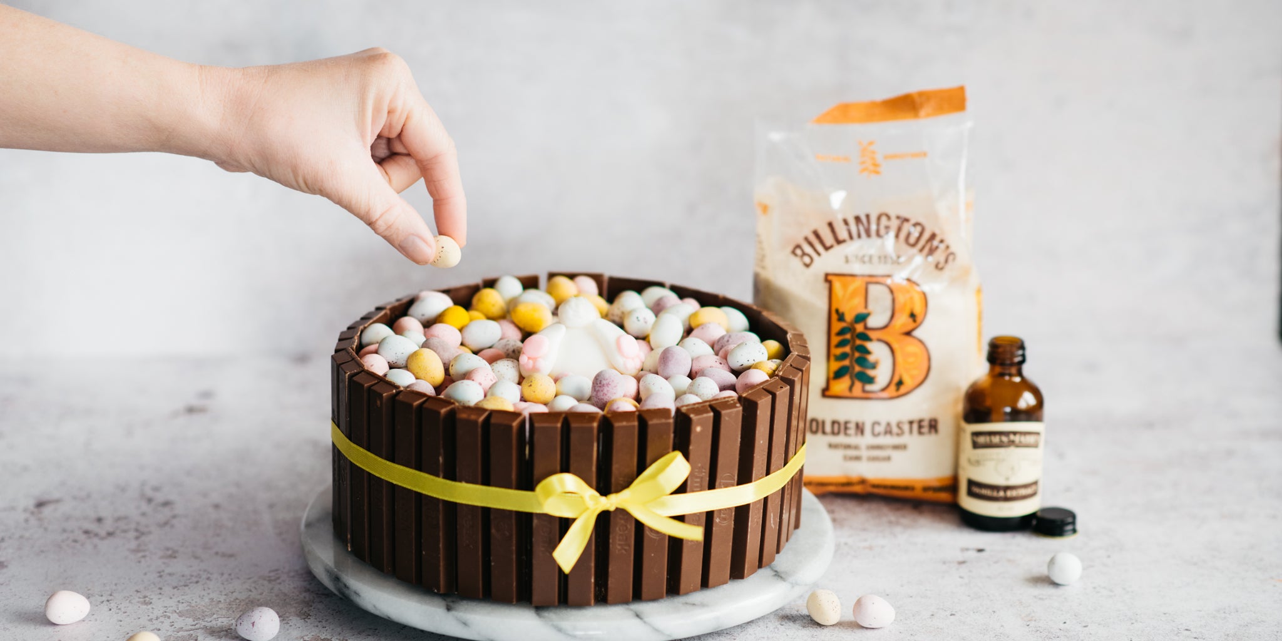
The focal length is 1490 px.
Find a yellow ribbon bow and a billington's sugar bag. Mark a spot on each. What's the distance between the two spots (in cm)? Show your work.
Yellow ribbon bow: at (628, 499), depth ≈ 62.7 cm
Billington's sugar bag: at (877, 283), depth ≈ 78.9 cm
Difference across the image ≈ 16.1 cm
Depth difference = 78.9 - 62.7 = 16.2 cm
Straight-line distance = √(difference across the image² + depth difference²) = √(16.1² + 16.2²) = 22.8 cm
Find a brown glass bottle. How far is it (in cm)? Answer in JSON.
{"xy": [1001, 444], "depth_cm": 76.1}
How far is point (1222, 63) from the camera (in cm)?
99.3
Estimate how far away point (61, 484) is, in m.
0.805
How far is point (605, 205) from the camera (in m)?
1.007
